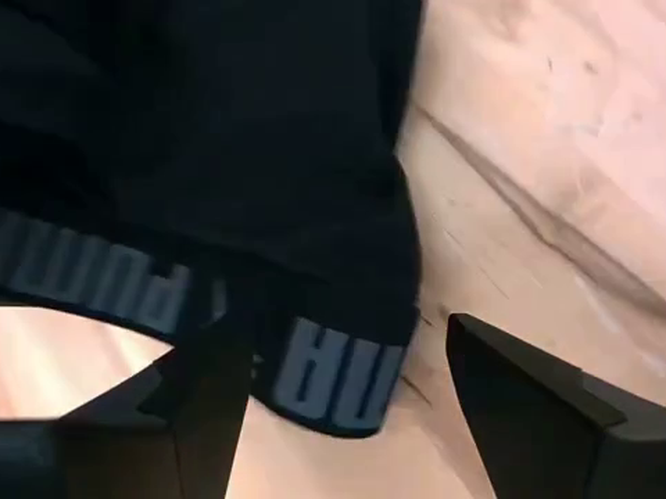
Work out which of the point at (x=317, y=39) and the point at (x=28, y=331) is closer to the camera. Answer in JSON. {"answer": "point at (x=317, y=39)"}
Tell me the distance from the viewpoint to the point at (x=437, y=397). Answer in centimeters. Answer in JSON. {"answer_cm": 14.4}
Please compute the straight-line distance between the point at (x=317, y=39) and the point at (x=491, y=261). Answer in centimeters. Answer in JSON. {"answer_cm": 9.4}
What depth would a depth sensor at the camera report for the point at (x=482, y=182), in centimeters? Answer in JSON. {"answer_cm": 14.1}
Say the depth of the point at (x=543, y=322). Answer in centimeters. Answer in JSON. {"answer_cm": 13.5}
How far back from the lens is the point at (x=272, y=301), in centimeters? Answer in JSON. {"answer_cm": 15.5}
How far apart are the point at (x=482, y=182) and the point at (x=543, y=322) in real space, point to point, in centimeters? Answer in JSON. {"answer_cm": 4.6}
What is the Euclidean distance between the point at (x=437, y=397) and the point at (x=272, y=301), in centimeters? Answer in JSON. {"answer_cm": 6.2}
